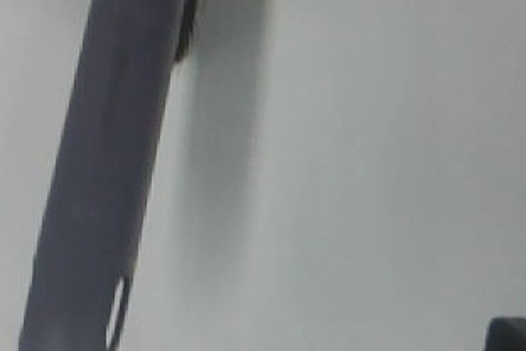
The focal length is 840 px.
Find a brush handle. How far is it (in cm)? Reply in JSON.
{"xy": [91, 226], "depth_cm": 23.7}
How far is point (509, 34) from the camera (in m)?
0.38
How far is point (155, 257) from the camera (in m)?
0.37
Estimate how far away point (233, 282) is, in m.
0.37
